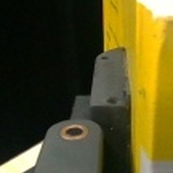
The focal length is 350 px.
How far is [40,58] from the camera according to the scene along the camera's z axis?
159.2 centimetres

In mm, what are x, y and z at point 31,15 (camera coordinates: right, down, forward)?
(-235, -309, 1511)

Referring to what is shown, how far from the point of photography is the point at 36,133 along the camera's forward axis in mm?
1657

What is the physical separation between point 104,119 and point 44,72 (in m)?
1.550

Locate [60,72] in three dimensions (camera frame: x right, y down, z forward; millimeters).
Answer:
(-121, -67, 1680)

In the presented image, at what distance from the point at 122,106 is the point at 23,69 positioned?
148.3cm

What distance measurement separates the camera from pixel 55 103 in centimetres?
170.1

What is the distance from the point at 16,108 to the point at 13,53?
0.239 m

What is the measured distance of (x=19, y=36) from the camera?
4.887ft

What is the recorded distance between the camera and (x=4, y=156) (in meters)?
1.559

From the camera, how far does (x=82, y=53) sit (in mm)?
1775

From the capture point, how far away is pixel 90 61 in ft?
5.847

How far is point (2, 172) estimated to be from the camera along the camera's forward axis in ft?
2.139

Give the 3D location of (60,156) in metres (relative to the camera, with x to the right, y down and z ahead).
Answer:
(-0.005, 0.013, 0.069)

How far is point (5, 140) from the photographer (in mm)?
1542
